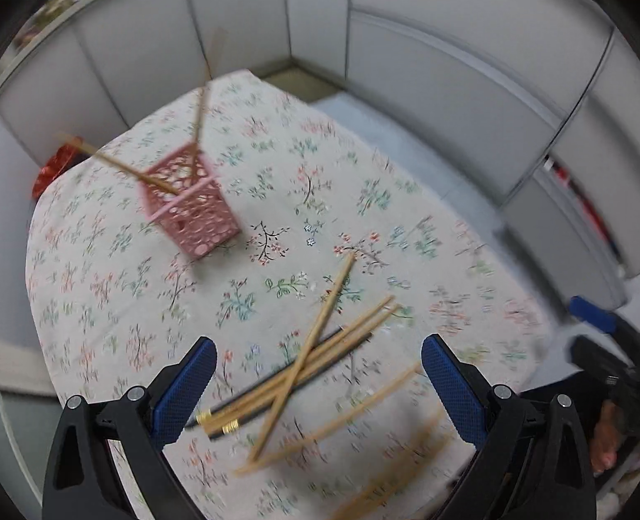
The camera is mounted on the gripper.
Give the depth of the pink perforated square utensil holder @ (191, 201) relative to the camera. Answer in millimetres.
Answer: Approximately 183 mm
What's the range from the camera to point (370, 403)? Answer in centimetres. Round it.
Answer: Approximately 20 cm
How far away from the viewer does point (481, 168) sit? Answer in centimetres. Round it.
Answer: Approximately 63 cm
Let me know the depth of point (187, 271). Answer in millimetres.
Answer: Approximately 257 mm
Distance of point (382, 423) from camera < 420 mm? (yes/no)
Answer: Yes
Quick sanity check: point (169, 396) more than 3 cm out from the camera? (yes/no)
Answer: Yes
